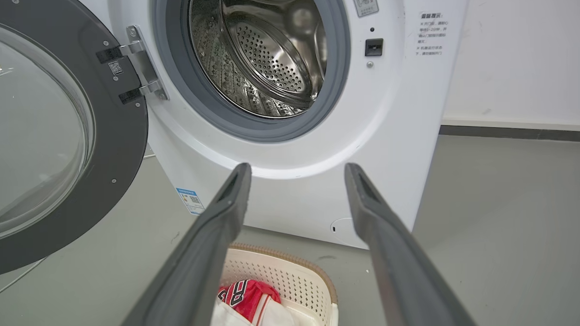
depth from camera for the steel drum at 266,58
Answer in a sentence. The depth of the steel drum at 266,58 is 29.5 inches.
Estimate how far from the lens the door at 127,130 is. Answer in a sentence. The depth of the door at 127,130 is 17.6 inches.
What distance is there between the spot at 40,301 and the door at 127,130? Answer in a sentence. A string stretched from the spot at 40,301 to the door at 127,130 would measure 23.7 inches.
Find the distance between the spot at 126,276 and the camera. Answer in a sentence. The distance from the camera to the spot at 126,276 comes out to 25.6 inches.
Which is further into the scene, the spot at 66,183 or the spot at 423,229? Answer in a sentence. From the camera's viewpoint, the farther of the spot at 66,183 and the spot at 423,229 is the spot at 423,229.
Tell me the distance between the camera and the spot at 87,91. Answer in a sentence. The spot at 87,91 has a depth from the camera of 15.0 inches.
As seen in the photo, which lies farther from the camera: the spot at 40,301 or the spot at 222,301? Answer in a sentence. Comparing the spot at 222,301 and the spot at 40,301, the more distant object is the spot at 40,301.
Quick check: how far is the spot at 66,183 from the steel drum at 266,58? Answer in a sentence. Taking depth into account, the spot at 66,183 and the steel drum at 266,58 are 23.3 inches apart.
